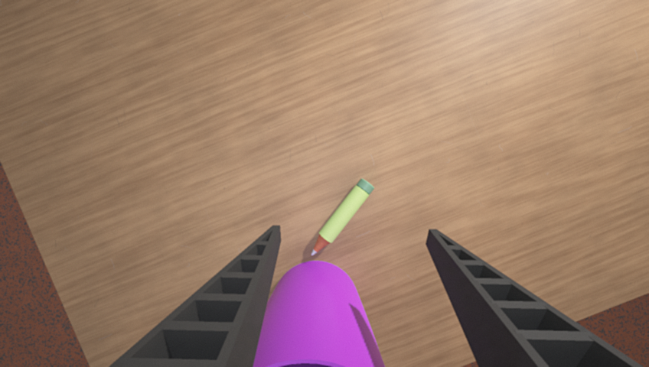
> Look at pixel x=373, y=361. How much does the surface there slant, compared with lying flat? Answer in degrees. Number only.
89
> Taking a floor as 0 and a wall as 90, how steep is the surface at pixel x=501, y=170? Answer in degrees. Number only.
0
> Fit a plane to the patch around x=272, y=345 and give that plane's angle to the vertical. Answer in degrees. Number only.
1
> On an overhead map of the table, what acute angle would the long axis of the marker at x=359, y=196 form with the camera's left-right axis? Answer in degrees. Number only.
52
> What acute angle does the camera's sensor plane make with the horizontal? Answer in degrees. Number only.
2
